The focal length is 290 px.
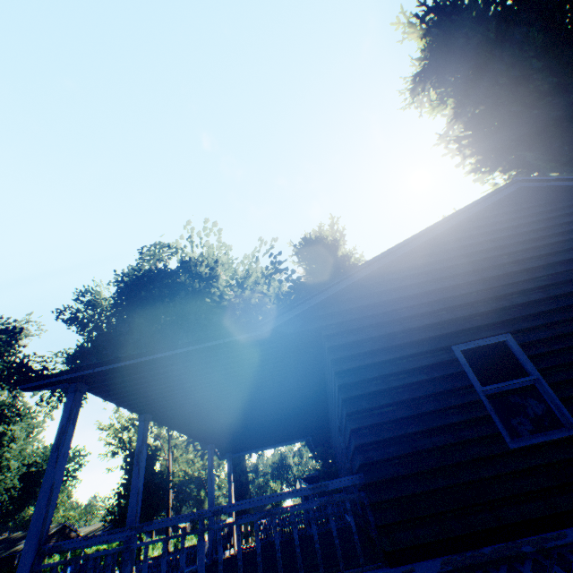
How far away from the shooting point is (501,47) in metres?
12.2

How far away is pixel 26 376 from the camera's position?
92.0 feet

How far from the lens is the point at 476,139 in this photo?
13773 millimetres

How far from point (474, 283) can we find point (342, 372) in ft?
10.6

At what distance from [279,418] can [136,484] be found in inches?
193

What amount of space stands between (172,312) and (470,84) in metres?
23.1

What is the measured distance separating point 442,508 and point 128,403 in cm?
655

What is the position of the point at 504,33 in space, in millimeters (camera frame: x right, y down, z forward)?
(9090, -10545, 11945)

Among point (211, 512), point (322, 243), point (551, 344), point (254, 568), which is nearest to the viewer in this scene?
point (211, 512)

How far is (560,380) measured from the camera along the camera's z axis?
444cm

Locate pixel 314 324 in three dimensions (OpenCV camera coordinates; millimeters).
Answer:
(553, 747, 5621)

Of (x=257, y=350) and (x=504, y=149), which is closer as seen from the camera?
(x=257, y=350)

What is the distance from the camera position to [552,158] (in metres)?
10.9

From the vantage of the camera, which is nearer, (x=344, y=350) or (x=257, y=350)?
(x=344, y=350)

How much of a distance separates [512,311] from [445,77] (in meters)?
16.9

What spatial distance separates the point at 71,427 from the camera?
16.9 feet

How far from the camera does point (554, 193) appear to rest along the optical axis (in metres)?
6.52

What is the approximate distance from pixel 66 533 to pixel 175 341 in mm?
34836

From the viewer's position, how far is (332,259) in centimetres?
2295

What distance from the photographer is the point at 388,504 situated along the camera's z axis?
385 cm

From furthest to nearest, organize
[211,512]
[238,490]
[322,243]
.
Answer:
1. [238,490]
2. [322,243]
3. [211,512]

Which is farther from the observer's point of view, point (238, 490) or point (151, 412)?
point (238, 490)

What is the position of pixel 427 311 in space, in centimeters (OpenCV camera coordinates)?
(269, 47, 546)
